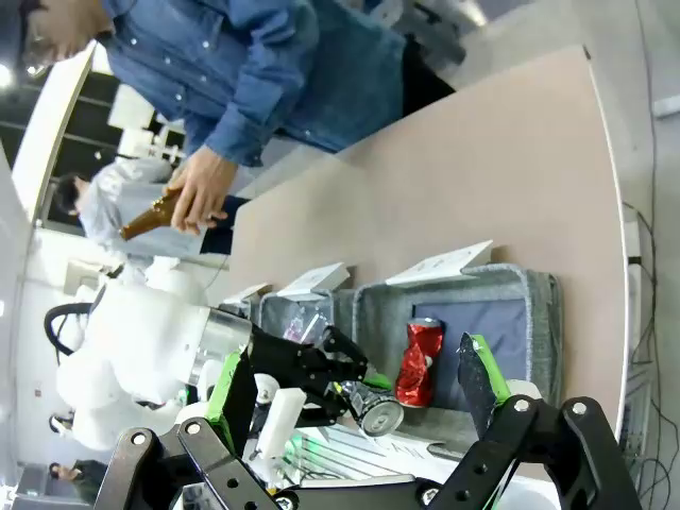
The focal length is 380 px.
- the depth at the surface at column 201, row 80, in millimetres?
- about 664 millimetres
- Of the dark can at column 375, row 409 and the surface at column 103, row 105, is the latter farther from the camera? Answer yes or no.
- yes
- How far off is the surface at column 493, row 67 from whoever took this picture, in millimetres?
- about 1576 millimetres
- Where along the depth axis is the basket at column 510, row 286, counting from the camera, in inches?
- about 19 inches
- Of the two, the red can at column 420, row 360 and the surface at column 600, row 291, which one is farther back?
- the red can at column 420, row 360
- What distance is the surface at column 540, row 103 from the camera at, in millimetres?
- about 483 millimetres
